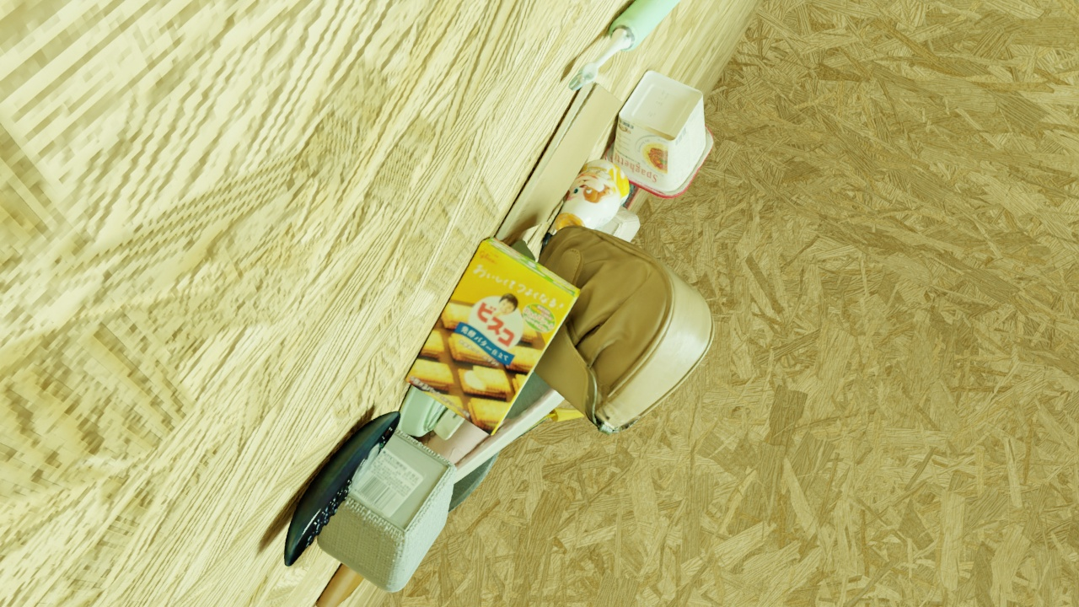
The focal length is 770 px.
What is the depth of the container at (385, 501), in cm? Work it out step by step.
Endpoints: (432, 450), (355, 572)
Real size ≈ 12.0 cm
Size in pixels = √((432 - 355)² + (572 - 450)²) = 144 px
Distance from the camera = focal length · real size / size in pixels = 770 · 12.0 / 144 = 64.2 cm
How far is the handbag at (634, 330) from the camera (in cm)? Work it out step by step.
Endpoints: (541, 251), (686, 377)
Real size ≈ 16.8 cm
Size in pixels = √((686 - 541)² + (377 - 251)²) = 192 px
Distance from the camera = focal length · real size / size in pixels = 770 · 16.8 / 192 = 67.4 cm
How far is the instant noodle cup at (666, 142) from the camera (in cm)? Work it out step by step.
Endpoints: (689, 85), (638, 187)
Real size ≈ 14.0 cm
Size in pixels = √((689 - 638)² + (187 - 85)²) = 114 px
Distance from the camera = focal length · real size / size in pixels = 770 · 14.0 / 114 = 94.6 cm
